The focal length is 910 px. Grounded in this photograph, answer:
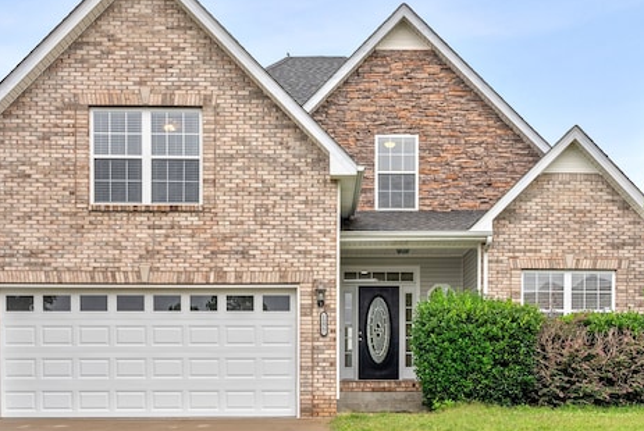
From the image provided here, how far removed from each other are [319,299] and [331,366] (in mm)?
1101

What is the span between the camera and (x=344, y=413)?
15.2 m

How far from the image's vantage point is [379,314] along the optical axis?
19.6 meters

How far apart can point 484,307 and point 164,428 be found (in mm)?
5324

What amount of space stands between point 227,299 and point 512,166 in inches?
308

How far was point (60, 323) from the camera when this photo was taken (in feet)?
49.0

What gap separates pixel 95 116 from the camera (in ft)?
48.9

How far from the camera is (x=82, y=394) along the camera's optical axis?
48.9 ft

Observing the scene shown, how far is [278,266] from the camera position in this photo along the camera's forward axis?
14843 mm

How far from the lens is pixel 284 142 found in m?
14.9

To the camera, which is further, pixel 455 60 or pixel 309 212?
pixel 455 60

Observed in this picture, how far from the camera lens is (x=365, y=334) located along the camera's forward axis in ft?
64.5

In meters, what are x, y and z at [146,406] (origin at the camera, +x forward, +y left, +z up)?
(14.96, 2.87, -3.13)

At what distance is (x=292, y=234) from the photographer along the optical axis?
48.8 ft

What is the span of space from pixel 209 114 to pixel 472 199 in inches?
280

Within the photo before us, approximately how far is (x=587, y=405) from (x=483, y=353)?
185 centimetres

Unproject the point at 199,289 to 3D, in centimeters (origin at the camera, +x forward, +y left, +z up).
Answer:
(1500, 202, -123)

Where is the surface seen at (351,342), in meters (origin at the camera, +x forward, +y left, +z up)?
(19.63, -0.63, -2.74)

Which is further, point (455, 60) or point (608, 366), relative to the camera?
point (455, 60)

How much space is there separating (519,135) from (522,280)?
382cm

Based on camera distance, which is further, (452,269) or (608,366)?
(452,269)
